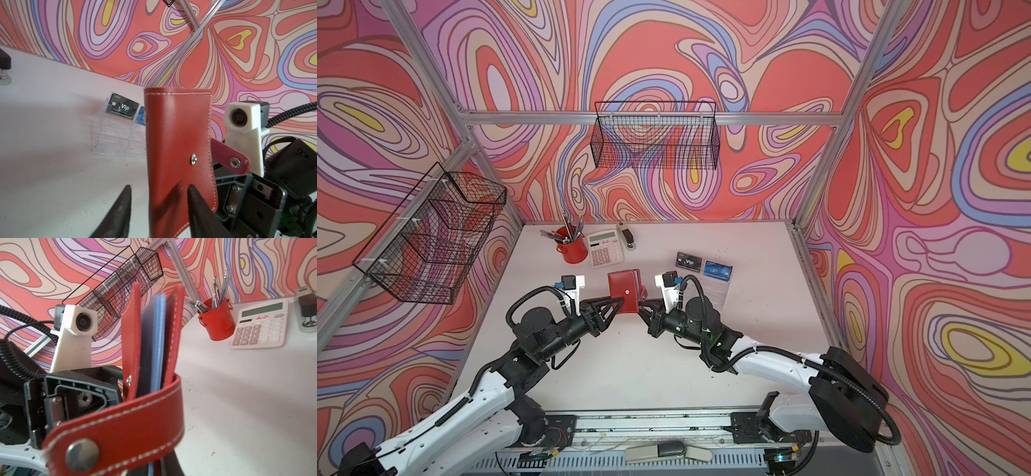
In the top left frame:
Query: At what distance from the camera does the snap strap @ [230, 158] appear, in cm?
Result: 12.6 centimetres
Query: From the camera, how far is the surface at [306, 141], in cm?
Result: 52.7 centimetres
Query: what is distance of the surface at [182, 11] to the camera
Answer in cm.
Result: 65.3 centimetres
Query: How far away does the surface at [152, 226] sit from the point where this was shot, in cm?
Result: 8.3 centimetres
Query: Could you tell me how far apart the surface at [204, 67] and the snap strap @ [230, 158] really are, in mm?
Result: 731 millimetres
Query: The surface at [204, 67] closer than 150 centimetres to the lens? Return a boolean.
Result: True
